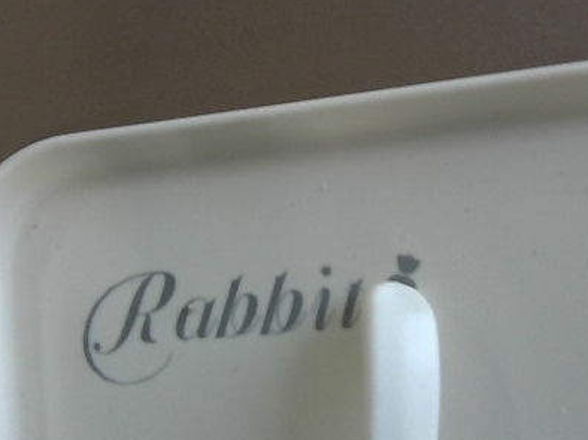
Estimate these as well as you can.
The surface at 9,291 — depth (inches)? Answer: Maybe 7.2 inches.
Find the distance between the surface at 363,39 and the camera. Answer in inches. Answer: Depth: 6.7 inches.
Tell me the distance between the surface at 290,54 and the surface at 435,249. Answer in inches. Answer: 2.4 inches or so.
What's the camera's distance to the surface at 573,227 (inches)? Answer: The depth is 6.0 inches.
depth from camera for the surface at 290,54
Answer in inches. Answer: That's 6.8 inches.
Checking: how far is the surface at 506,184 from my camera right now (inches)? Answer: Its depth is about 6.2 inches.
